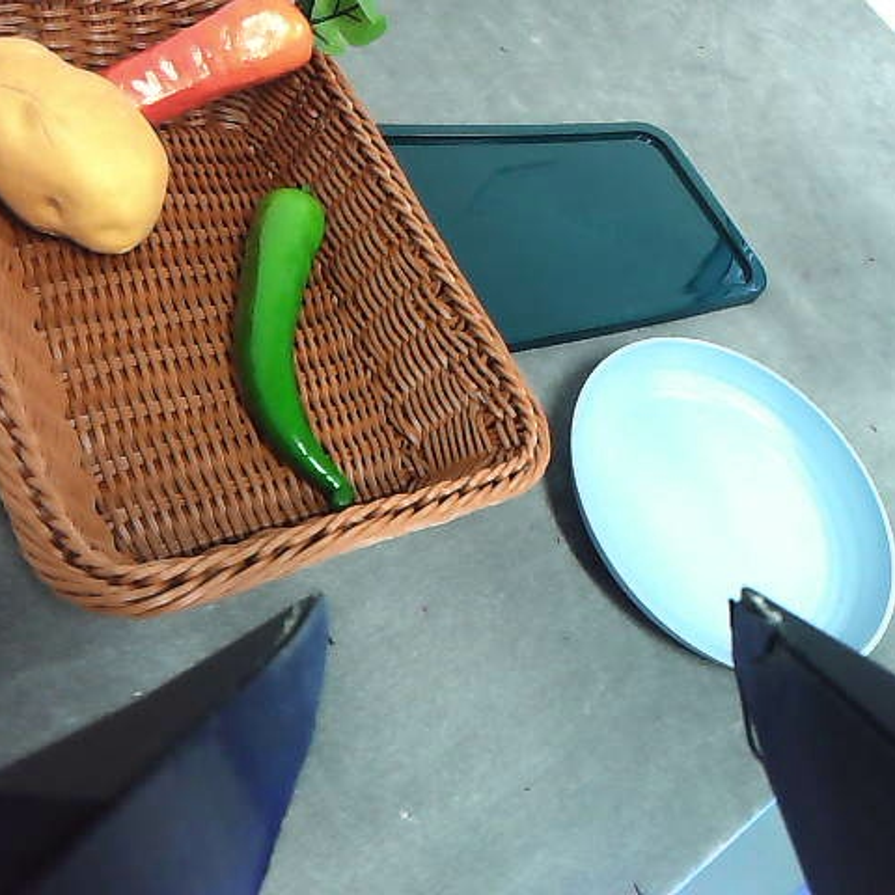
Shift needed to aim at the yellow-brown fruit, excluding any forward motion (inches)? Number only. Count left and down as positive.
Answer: 7.1, -2.7
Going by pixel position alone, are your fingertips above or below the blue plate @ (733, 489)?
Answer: below
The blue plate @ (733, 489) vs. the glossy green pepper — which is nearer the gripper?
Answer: glossy green pepper
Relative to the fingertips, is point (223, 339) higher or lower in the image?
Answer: higher
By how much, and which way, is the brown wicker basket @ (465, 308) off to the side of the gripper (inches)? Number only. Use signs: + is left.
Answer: 1.2
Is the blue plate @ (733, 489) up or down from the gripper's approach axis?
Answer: down
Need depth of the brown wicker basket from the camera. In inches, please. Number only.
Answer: 14.7
